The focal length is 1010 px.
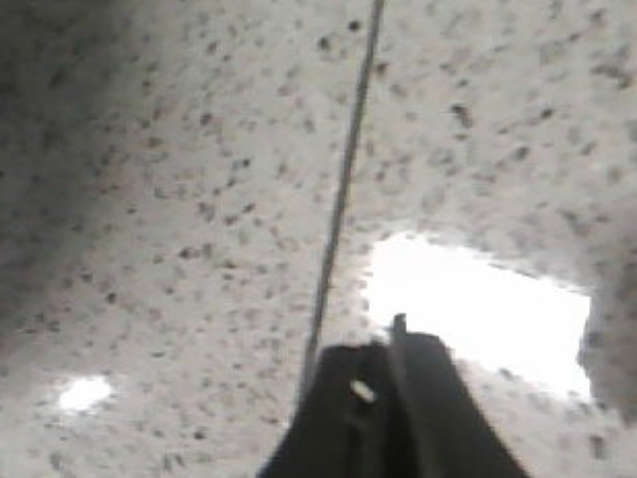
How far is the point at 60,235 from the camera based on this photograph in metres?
0.221

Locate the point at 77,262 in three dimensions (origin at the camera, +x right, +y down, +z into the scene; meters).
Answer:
(-0.051, 0.005, 0.218)

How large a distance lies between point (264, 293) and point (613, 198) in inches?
2.71

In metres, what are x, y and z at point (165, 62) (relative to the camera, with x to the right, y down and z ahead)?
(-0.030, -0.035, 0.201)

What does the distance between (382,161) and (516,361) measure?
0.040 metres

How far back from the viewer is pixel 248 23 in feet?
0.619

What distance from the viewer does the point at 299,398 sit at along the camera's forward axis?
187mm

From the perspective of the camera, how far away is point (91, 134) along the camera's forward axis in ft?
0.702

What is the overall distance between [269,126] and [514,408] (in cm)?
6.7

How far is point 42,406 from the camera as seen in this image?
22.8cm

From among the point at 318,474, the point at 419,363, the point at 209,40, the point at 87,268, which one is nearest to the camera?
the point at 318,474

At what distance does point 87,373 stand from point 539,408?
10.1cm

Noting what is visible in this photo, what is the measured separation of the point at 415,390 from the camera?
0.100 meters

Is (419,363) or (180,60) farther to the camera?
(180,60)

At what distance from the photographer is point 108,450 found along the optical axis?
0.711 ft

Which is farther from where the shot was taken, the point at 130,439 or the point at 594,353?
the point at 130,439

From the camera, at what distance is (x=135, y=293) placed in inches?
8.24

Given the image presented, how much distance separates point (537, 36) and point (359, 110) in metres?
0.035

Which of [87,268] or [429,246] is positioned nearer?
[429,246]

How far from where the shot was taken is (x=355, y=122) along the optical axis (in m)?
0.176

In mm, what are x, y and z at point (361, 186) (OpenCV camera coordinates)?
(8, -9, 176)

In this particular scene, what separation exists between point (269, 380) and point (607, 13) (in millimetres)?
90

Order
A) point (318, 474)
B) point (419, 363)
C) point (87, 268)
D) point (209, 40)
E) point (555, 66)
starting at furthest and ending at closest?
point (87, 268) → point (209, 40) → point (555, 66) → point (419, 363) → point (318, 474)
